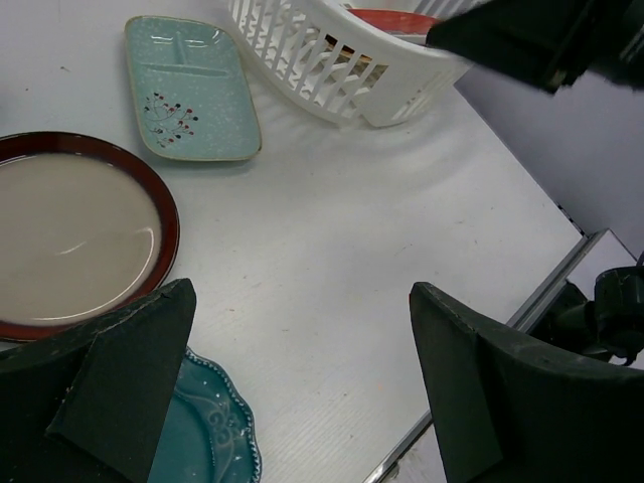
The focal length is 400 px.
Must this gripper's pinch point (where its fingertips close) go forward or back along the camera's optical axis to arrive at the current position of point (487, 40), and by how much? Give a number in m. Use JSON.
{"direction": "forward", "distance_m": 0.100}

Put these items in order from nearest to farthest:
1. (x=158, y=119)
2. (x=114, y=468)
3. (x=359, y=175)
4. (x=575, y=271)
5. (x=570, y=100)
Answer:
1. (x=114, y=468)
2. (x=158, y=119)
3. (x=359, y=175)
4. (x=575, y=271)
5. (x=570, y=100)

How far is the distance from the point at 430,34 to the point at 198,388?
0.321 metres

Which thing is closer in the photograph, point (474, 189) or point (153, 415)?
point (153, 415)

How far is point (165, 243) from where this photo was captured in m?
0.375

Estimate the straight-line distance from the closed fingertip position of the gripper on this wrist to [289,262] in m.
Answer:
0.282

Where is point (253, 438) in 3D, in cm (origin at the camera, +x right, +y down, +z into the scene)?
(-5.0, 15.8, 32.2)

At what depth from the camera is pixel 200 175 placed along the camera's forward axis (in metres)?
0.436

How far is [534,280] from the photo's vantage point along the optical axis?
570 millimetres

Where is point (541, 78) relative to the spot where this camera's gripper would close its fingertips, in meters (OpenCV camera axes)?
(0.149, -0.122, 0.097)

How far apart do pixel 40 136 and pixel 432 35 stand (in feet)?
1.161

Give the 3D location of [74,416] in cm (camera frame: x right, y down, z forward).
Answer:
(-4.8, 3.4, 7.8)

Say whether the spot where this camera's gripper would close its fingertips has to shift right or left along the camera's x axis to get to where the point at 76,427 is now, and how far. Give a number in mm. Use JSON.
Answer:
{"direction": "left", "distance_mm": 43}

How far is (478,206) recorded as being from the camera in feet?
1.952

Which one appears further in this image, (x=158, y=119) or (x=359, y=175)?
(x=359, y=175)

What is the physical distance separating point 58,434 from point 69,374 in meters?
0.011

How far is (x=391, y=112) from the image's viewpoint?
21.38 inches

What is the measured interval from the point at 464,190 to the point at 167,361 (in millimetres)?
562

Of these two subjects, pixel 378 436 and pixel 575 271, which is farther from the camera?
pixel 575 271

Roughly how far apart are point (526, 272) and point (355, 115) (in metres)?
0.335

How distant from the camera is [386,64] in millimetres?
442

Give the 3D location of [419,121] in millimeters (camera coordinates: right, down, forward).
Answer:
(168, -199, 632)

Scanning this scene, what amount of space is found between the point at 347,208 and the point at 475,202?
227mm

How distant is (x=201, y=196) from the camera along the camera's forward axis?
0.425 meters

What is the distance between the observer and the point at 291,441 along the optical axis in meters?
0.352

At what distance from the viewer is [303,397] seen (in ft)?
1.224

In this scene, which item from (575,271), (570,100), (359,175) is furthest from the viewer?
(570,100)
